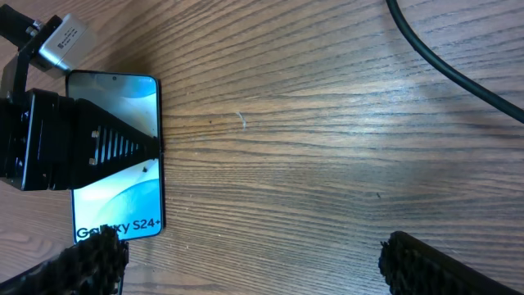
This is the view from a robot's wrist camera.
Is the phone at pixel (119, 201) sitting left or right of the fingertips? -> Relative to my fingers, the phone at pixel (119, 201) is on my left.
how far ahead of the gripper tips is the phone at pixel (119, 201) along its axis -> The approach depth from the fingertips to the phone at pixel (119, 201) is about 13.3 centimeters.
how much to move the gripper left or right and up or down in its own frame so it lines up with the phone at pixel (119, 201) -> To center the phone at pixel (119, 201) on the tool axis, the gripper moves 13.4 centimeters left and 8.1 centimeters down.
